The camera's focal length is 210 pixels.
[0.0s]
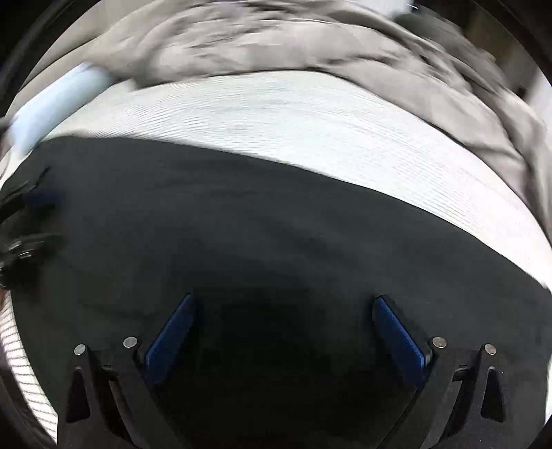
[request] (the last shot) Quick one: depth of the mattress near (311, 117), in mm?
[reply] The mattress near (311, 117) has a depth from the camera of 246 mm.
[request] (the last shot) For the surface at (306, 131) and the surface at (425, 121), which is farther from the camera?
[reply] Checking the surface at (306, 131) against the surface at (425, 121), the farther from the camera turns out to be the surface at (425, 121).
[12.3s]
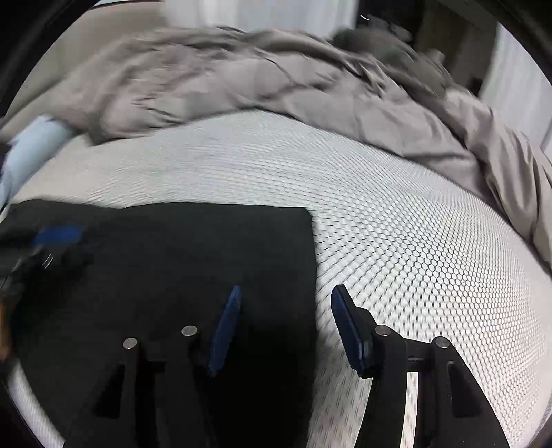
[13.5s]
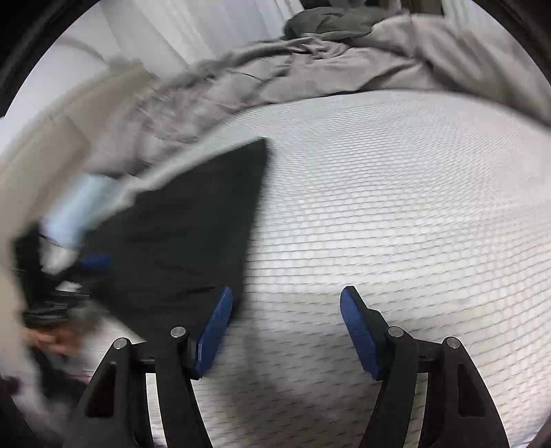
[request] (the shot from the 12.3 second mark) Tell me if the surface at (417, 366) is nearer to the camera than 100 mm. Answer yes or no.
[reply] yes
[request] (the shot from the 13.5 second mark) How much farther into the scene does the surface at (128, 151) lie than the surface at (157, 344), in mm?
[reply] The surface at (128, 151) is farther from the camera than the surface at (157, 344) by 614 mm.
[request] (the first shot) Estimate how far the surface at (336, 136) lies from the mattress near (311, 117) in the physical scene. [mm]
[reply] The straight-line distance between the mattress near (311, 117) and the surface at (336, 136) is 51 mm.
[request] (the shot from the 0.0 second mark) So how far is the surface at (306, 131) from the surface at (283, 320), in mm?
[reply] Between the surface at (306, 131) and the surface at (283, 320), the distance is 204 mm.
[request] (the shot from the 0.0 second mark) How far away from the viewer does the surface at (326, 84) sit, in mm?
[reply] The depth of the surface at (326, 84) is 320 mm.
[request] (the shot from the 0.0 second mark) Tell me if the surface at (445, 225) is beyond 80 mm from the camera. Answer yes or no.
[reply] yes
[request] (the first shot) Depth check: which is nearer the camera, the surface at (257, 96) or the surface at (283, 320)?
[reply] When the surface at (257, 96) and the surface at (283, 320) are compared by distance to the camera, the closer is the surface at (283, 320).
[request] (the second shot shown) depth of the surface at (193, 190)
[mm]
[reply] The depth of the surface at (193, 190) is 259 mm.
